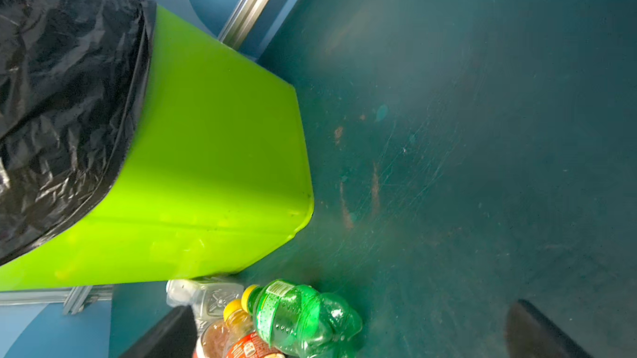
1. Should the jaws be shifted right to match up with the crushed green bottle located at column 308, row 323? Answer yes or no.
no
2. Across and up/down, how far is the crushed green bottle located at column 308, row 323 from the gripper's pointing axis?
left 2.6 centimeters; down 18.0 centimeters
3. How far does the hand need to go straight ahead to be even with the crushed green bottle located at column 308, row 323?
12.4 centimeters
